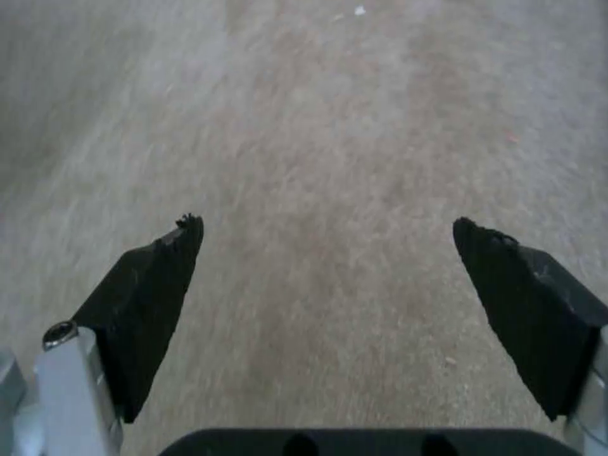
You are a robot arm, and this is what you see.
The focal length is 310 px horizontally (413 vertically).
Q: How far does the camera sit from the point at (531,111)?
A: 321mm.
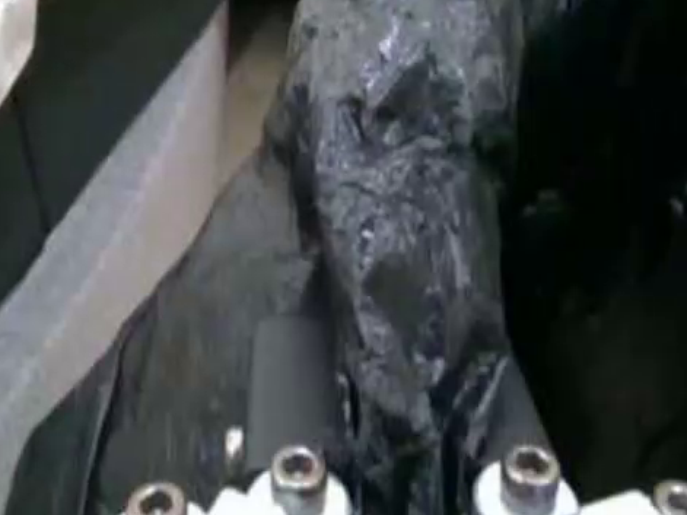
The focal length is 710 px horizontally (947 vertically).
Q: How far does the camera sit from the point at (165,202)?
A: 586mm.
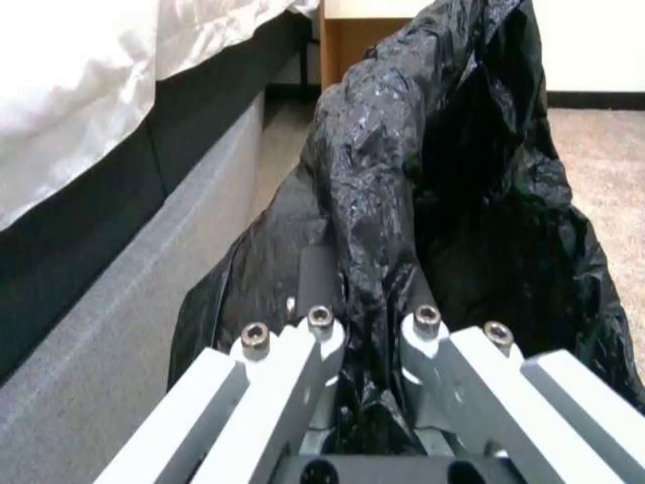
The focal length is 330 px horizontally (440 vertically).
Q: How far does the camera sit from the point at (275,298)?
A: 130mm.
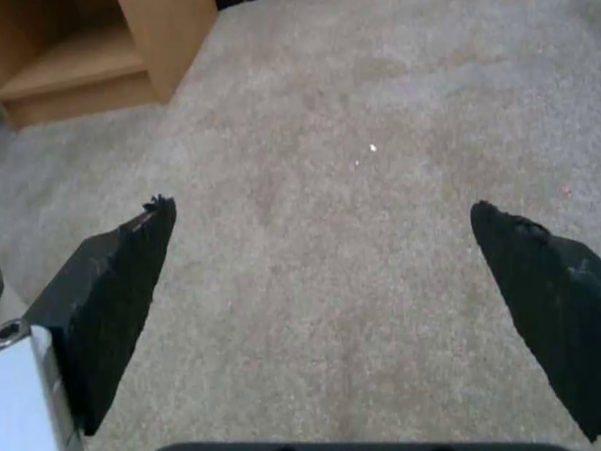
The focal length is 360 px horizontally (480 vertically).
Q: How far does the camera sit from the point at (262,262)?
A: 385mm.
